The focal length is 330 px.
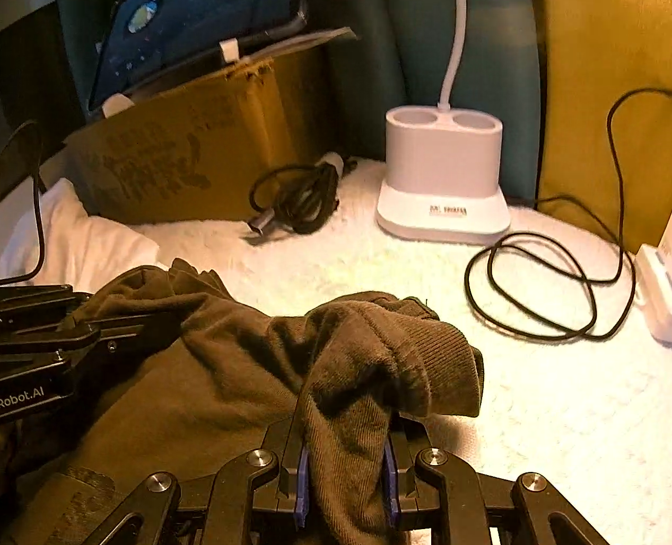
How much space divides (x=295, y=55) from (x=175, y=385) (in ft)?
0.80

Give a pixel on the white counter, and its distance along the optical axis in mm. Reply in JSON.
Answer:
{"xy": [586, 400], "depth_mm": 116}

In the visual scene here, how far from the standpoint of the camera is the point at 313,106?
0.27 metres

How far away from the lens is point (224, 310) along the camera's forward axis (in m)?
0.14

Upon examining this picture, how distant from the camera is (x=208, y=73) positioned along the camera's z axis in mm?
208

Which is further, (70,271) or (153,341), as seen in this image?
(70,271)

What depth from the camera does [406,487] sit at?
0.06 metres

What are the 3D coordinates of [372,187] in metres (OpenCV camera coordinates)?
(0.032, -0.076, 0.284)

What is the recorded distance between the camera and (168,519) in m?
0.05

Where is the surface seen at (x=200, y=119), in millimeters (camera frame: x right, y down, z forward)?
(-100, -116, 211)

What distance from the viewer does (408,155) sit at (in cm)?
22.7

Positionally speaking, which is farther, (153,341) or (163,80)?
(163,80)

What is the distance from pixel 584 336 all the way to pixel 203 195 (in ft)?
0.97

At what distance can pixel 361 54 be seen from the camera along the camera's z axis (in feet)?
0.75

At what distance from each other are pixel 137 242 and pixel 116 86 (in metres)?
0.17

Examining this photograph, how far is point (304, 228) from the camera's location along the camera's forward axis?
0.803 feet

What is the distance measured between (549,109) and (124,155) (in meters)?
0.36

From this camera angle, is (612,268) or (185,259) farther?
(185,259)
